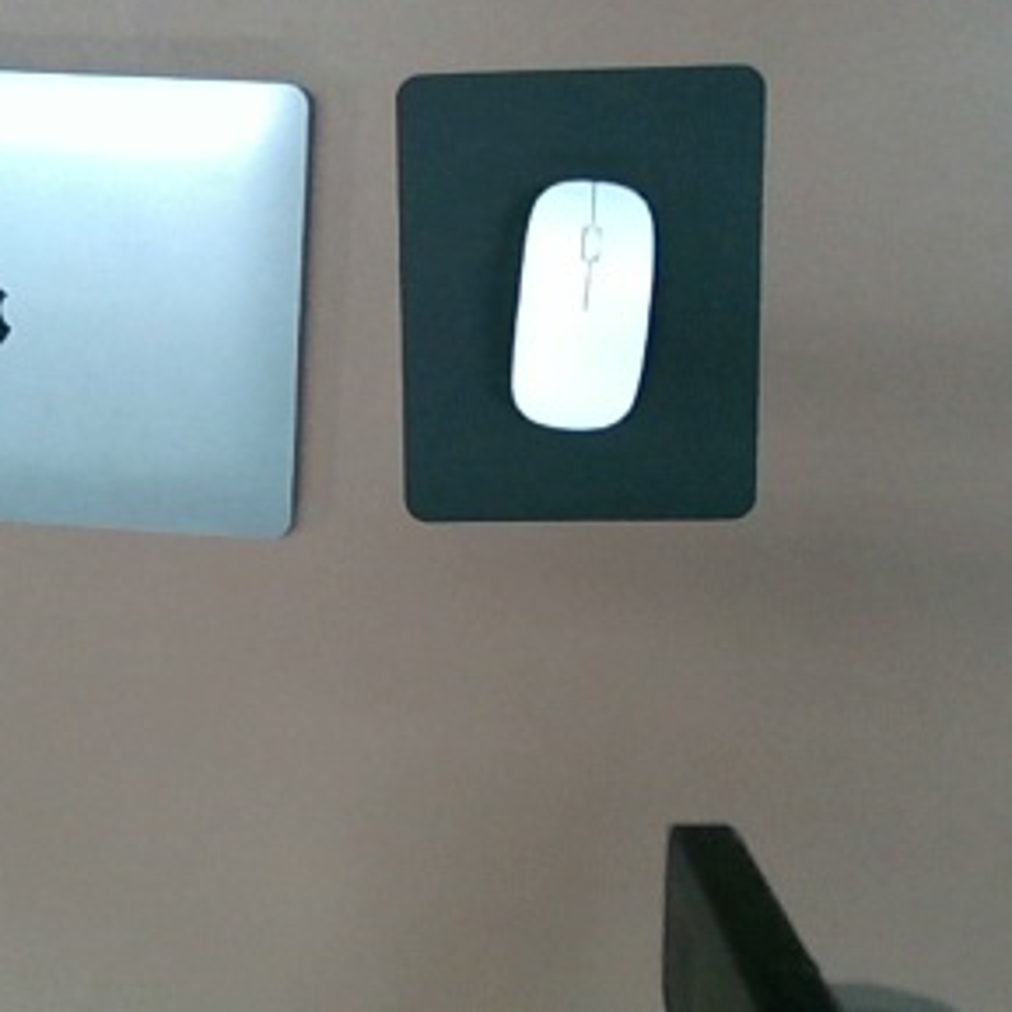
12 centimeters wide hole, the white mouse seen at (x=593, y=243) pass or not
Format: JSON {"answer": true}
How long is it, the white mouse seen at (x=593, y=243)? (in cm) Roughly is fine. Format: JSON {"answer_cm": 11}
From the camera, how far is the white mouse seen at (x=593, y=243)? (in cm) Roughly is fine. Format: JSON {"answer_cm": 60}
